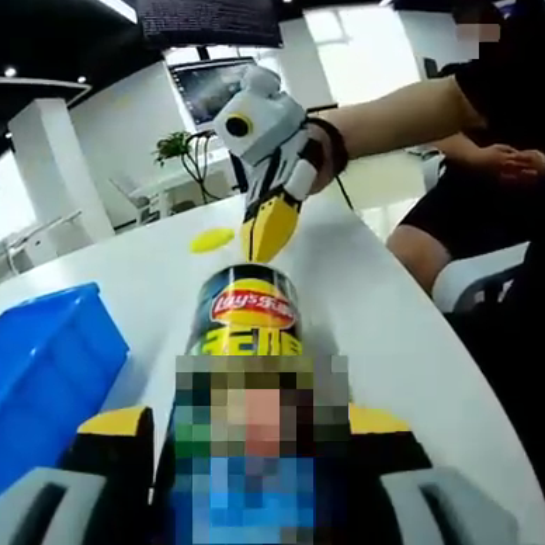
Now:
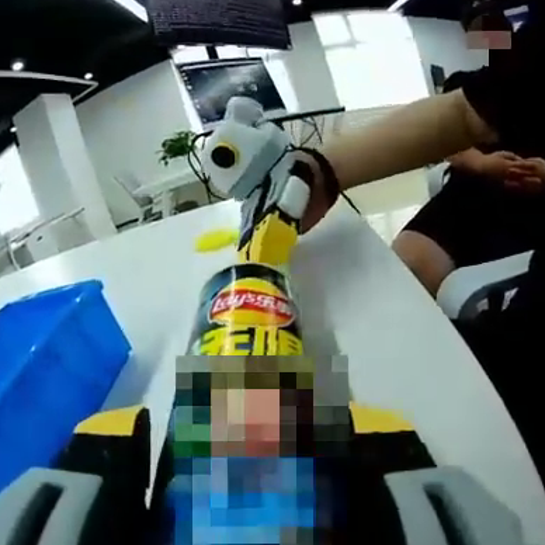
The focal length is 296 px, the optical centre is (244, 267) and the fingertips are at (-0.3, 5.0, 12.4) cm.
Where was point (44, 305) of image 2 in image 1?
[43, 309]
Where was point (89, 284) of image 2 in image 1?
[87, 287]
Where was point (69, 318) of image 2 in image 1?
[68, 321]
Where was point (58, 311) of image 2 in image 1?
[57, 315]
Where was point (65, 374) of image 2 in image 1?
[64, 378]
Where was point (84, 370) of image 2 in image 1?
[83, 373]
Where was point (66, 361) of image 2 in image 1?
[65, 365]
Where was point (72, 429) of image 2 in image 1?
[75, 429]
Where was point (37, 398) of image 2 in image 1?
[37, 402]
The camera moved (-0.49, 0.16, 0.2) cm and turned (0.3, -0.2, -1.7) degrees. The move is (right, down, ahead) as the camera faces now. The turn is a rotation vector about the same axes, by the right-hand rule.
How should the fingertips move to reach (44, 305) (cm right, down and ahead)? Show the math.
In image 1: (43, 309)
Lens distortion: too large to triangulate
Depth by eye ~ 23.5 cm
Right of the camera ~ -19.2 cm
Down from the camera ~ 3.6 cm
From the fingertips = (right, down, depth) - fingertips = (-19.2, 3.6, 23.5) - (-0.3, 5.0, 12.4) = (-18.9, -1.4, 11.1) cm
Would closing now pinch that exact spot? no
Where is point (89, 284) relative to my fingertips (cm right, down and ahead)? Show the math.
In image 1: (87, 287)
Lens distortion: too large to triangulate
Depth by eye ~ 21.6 cm
Right of the camera ~ -12.6 cm
Down from the camera ~ 1.4 cm
From the fingertips = (right, down, depth) - fingertips = (-12.6, 1.4, 21.6) - (-0.3, 5.0, 12.4) = (-12.3, -3.6, 9.2) cm
Would closing now pinch that exact spot? no
